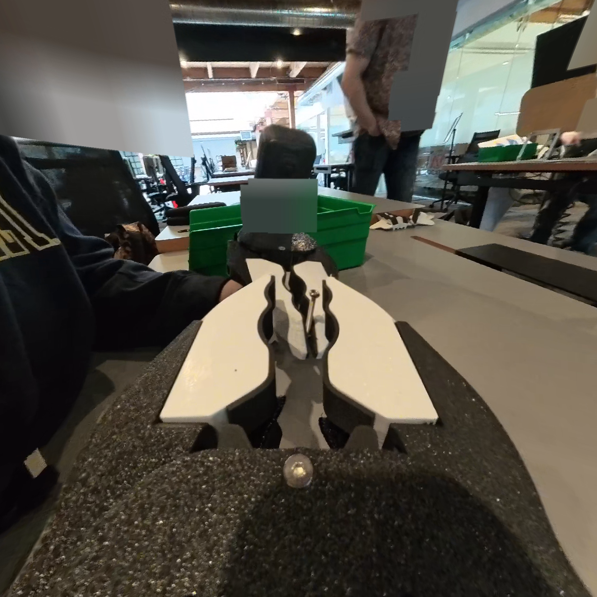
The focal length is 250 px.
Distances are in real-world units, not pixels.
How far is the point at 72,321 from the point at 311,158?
0.785 ft

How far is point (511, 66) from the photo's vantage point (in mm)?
3371

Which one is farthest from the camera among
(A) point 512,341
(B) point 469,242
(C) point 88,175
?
(C) point 88,175

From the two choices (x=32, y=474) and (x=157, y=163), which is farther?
(x=157, y=163)

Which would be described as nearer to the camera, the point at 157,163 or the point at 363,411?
the point at 363,411

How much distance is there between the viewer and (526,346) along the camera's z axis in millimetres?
242

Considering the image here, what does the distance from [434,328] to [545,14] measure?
5.561 metres

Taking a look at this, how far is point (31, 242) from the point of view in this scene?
19.5 cm

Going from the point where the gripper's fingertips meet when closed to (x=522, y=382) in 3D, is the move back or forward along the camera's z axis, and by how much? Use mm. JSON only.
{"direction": "forward", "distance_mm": 63}

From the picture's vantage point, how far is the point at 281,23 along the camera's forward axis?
3654 millimetres

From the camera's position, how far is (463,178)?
1895 mm

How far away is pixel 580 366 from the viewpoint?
0.711 feet

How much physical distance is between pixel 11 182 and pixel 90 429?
0.202 m

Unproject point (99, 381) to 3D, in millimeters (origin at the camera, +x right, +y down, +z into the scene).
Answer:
(-187, 78, 236)

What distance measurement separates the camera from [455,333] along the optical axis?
26.7 centimetres

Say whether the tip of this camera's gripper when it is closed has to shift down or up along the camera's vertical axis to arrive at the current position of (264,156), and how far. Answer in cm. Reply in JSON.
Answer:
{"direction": "up", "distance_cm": 9.9}

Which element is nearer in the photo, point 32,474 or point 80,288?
point 32,474

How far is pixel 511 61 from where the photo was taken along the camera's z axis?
3.363 metres

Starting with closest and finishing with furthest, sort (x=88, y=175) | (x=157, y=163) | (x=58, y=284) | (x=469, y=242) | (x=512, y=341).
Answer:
(x=58, y=284) < (x=512, y=341) < (x=469, y=242) < (x=88, y=175) < (x=157, y=163)

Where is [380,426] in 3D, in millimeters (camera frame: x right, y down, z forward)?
(20, 31, 62)

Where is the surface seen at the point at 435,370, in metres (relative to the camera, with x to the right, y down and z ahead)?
(0.040, 0.021, 0.074)

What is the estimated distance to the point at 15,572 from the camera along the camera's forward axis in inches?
4.95

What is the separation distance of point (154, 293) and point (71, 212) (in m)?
1.175

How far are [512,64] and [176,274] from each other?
5.313m

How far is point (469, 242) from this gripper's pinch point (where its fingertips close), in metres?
0.534

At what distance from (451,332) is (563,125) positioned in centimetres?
191.5

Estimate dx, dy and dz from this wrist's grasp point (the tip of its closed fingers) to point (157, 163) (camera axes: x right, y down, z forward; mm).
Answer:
(-2414, -2297, 4144)
